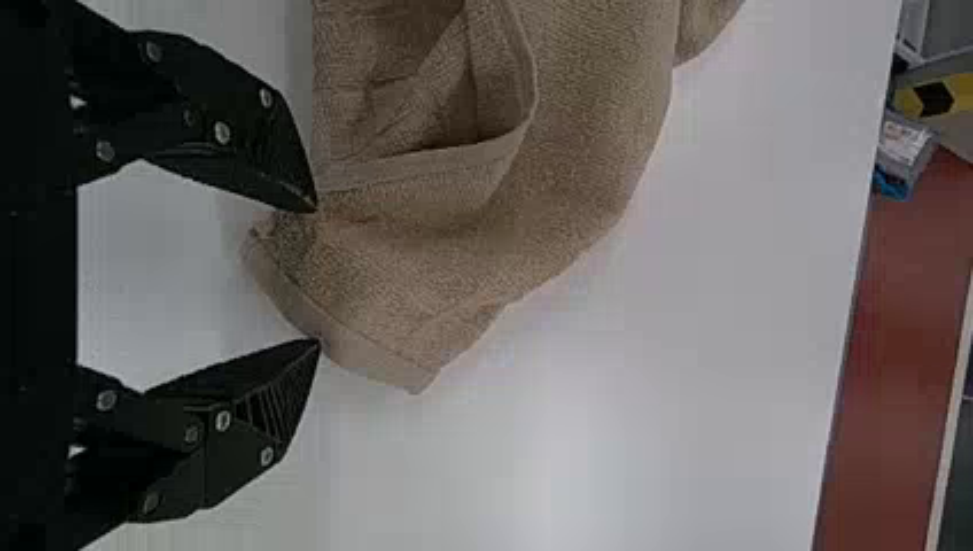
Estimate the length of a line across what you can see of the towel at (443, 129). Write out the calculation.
Actual span ~ 15.0 cm
Edges: (315, 57), (614, 224)
Apparent span = sqrt((614 - 315)**2 + (224 - 57)**2) = 342 px
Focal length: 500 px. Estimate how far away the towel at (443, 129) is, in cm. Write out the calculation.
Distance = focal length * actual span / apparent span = 500 * 15.0 / 342 = 21.9 cm
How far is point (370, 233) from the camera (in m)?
0.20
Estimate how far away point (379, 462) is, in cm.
23.8
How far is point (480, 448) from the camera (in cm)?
26.2
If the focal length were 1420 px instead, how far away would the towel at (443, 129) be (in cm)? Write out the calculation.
Distance = focal length * actual span / apparent span = 1420 * 15.0 / 342 = 62.3 cm
